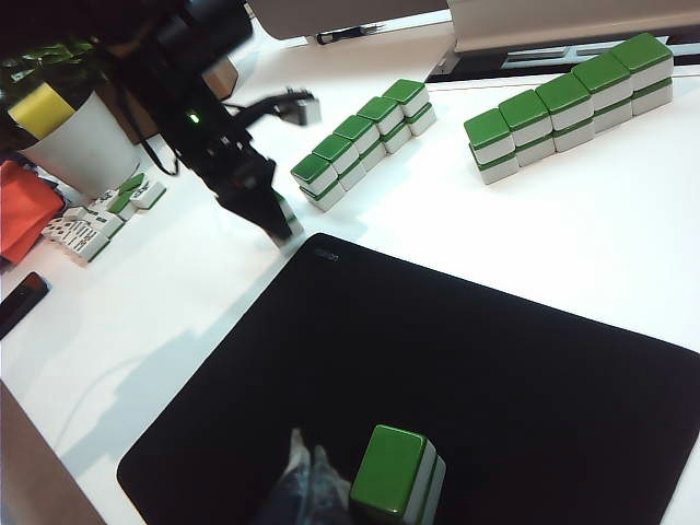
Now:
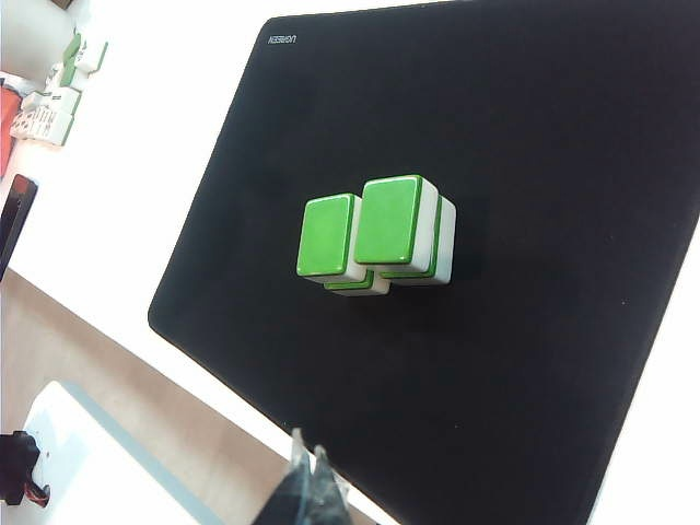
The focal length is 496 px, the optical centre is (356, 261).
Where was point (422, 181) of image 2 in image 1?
[426, 442]
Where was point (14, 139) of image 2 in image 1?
[41, 237]
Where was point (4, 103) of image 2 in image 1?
[48, 203]
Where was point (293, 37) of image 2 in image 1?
[336, 257]
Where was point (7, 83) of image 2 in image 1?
[57, 188]
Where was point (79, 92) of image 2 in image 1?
[123, 221]
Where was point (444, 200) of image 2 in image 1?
[439, 459]
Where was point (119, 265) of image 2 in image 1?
[105, 400]
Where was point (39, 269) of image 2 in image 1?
[18, 373]
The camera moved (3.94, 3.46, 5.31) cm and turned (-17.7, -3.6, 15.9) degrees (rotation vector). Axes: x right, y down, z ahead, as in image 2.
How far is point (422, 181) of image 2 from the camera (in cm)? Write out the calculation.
Same point in image 1: (426, 442)
Lens distortion: small
Corrected for the turn = (426, 442) rotated by (17.7, 3.6, -15.9) degrees = (478, 256)
Parallax in y = 256 − 181 = 75 px
Pixels from centre = 256 − 261 = -5 px
Depth = (focal length × move down − pixels from centre × move ahead) ÷ parallax = (496 × 3.46 − (-5) × 5.31) ÷ 75 = (1716.16 − (-26.55)) ÷ 75 = 1742.71 ÷ 75 = 23.2 cm
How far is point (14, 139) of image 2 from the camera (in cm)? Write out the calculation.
Same point in image 1: (41, 237)
Lens distortion: small
Corrected for the turn = (41, 237) rotated by (17.7, 3.6, -15.9) degrees = (57, 168)
Parallax in x = 57 − 14 = 43 px
Pixels from centre = 57 − 356 = -299 px
Depth = (focal length × move right − pixels from centre × move ahead) ÷ parallax = (496 × 3.94 − (-299) × 5.31) ÷ 43 = (1954.24 − (-1587.69)) ÷ 43 = 3541.93 ÷ 43 = 82.4 cm
